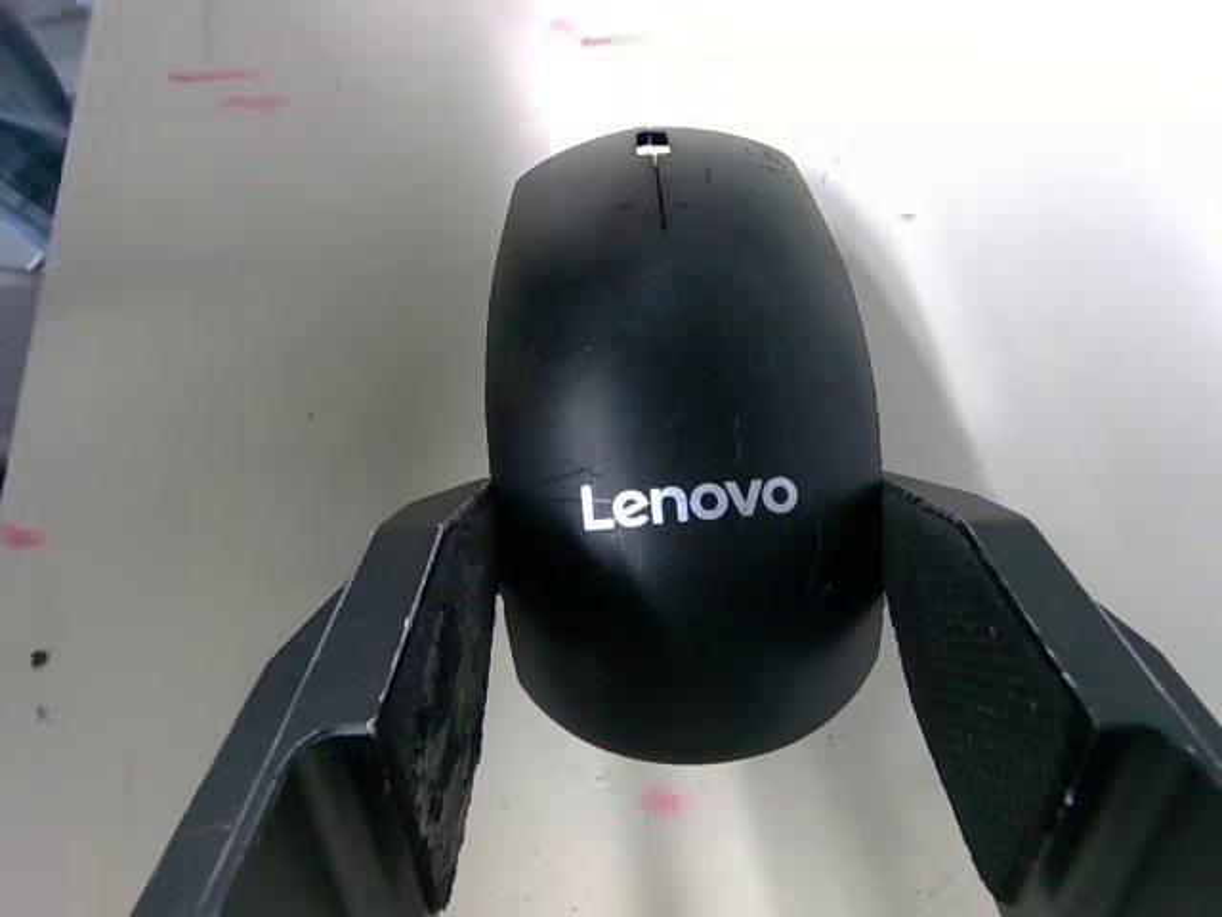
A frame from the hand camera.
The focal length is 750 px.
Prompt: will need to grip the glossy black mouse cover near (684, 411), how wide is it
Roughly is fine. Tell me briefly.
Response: Something like 0.05m.

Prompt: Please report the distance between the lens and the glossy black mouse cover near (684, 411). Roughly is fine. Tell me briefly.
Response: 0.09m.

